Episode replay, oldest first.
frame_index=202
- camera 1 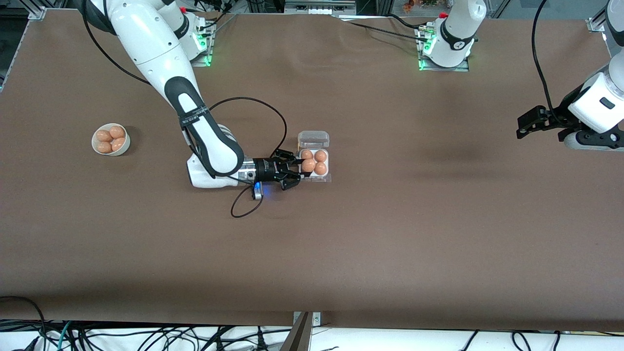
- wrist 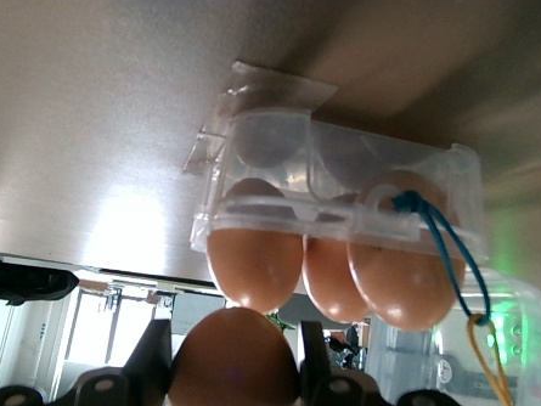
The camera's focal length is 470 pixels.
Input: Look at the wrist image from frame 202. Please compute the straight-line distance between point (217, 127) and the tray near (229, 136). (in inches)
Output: 0.6
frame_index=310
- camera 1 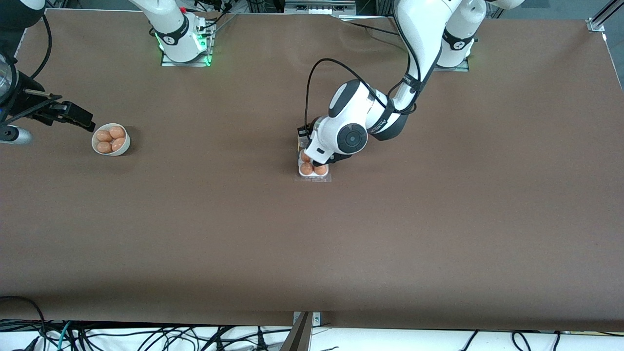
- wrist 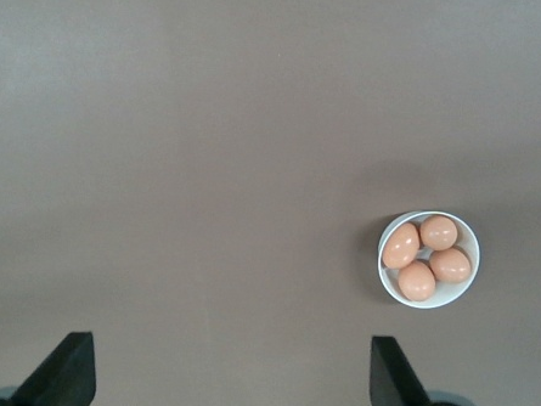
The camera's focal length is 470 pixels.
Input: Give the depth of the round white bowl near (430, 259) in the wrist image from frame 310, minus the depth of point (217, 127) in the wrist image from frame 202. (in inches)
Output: 15.9
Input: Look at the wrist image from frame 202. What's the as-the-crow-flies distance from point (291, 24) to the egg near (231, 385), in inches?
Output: 3.9
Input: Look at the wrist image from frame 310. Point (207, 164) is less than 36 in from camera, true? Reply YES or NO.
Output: YES.
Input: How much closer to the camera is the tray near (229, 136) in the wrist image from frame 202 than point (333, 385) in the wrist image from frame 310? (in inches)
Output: 18.9
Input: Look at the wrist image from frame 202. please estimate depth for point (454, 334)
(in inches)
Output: 8.0
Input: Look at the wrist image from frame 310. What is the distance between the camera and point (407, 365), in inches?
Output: 5.1
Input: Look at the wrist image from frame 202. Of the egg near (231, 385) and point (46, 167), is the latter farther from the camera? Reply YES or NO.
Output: YES.
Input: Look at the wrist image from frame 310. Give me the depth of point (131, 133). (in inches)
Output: 21.5
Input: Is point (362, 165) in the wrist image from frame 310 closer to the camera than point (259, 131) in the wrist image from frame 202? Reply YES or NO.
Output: NO.
